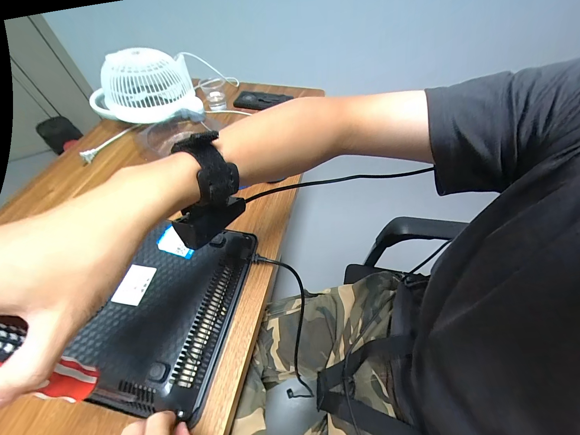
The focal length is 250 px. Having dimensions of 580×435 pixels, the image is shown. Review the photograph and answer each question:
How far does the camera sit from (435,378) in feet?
0.975

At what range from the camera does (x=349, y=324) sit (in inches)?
19.61

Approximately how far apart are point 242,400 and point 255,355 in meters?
0.072

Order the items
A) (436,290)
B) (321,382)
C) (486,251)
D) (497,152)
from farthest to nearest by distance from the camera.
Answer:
(321,382)
(436,290)
(486,251)
(497,152)

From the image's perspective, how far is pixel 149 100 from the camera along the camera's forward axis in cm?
64.6

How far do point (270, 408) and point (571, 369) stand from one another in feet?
3.252

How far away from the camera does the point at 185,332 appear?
0.314 m

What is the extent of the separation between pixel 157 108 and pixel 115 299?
20.20 inches

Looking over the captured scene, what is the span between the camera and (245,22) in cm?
45.3

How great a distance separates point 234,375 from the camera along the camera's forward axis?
1.086 feet

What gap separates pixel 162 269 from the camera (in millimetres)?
371

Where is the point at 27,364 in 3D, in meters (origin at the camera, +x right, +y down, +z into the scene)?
(-0.143, 0.080, 0.134)

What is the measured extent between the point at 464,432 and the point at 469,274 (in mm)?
158

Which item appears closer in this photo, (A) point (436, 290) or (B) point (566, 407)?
(B) point (566, 407)

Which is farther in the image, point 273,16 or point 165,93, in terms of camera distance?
point 165,93

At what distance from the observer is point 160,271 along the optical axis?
0.369 meters

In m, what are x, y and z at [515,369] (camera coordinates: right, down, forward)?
(0.186, 0.126, 0.202)

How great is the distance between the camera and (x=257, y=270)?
16.38 inches

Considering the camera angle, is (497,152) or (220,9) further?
(220,9)

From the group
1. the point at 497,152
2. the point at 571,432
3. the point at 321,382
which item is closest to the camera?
the point at 571,432

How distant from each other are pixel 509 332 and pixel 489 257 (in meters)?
0.076

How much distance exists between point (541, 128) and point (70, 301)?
1.224 ft

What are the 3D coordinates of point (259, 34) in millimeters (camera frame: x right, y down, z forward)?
(-60, -357, 481)
